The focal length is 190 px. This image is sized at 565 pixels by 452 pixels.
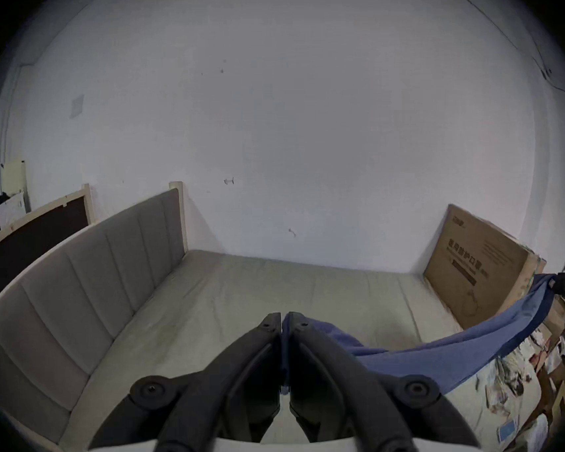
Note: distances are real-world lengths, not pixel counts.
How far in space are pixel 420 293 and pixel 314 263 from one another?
0.633 meters

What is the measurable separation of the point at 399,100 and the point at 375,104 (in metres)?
0.142

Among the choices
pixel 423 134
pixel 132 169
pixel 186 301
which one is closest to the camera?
pixel 186 301

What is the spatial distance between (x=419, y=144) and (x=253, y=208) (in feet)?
3.003

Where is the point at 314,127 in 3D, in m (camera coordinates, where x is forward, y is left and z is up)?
(0.757, -0.139, 0.440)

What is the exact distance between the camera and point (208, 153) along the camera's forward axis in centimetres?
81.3

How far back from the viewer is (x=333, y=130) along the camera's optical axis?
0.757m

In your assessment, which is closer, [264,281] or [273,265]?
[264,281]

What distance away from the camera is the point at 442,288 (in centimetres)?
78.9

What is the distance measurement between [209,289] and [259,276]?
0.236 metres

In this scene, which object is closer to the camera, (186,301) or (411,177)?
(186,301)

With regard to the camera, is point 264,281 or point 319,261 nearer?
point 264,281

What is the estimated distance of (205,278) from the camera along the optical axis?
2.543 ft

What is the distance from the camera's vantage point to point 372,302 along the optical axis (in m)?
0.737

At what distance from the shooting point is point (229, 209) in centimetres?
91.3

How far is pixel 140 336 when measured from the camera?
42.5 cm

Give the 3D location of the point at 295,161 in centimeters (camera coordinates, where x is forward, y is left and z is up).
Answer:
(81.9, -5.6, 29.0)

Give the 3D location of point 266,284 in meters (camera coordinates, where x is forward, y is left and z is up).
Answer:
(0.791, 0.070, -0.256)

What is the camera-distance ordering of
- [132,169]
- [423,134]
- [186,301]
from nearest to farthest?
[186,301] → [423,134] → [132,169]

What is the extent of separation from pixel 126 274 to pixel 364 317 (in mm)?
899

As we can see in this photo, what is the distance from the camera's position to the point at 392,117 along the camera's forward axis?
706 mm

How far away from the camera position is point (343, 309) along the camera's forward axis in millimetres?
688

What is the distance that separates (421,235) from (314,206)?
67.7cm
